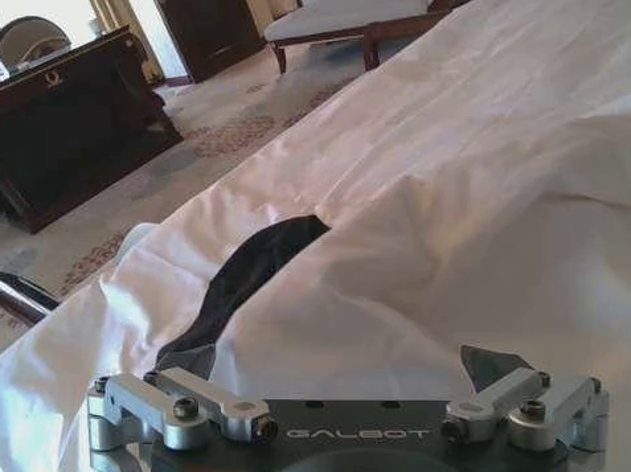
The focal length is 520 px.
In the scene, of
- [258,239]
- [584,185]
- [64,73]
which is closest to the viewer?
[584,185]

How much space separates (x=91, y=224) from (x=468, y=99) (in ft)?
7.899

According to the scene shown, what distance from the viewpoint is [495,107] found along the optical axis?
90.6cm

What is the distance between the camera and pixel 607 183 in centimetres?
35.8

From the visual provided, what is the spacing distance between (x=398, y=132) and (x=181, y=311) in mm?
508

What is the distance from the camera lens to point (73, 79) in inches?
121.69

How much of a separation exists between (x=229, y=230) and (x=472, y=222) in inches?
23.02

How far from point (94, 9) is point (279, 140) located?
4251 mm

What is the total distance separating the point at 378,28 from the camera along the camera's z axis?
1959 mm

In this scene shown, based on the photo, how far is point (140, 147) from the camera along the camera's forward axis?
342.9 cm

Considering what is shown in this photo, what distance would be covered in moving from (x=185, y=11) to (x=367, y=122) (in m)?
4.231

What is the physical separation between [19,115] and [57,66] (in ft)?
1.193

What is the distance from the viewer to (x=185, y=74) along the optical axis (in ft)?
15.952

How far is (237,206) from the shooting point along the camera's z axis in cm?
91.3

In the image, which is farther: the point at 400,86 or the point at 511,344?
the point at 400,86

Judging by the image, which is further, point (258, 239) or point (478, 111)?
point (478, 111)

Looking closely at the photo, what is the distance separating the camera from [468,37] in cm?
133.7

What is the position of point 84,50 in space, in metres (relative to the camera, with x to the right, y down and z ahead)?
(-1.385, -1.110, 3.083)

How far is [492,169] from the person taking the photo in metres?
0.358

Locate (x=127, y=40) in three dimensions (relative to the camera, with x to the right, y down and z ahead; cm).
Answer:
(-116.9, -122.1, 321.2)

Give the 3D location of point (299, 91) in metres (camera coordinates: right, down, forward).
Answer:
(-0.107, -0.978, 3.514)

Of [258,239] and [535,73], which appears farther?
[535,73]

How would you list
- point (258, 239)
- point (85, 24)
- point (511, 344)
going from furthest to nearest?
point (85, 24) → point (258, 239) → point (511, 344)
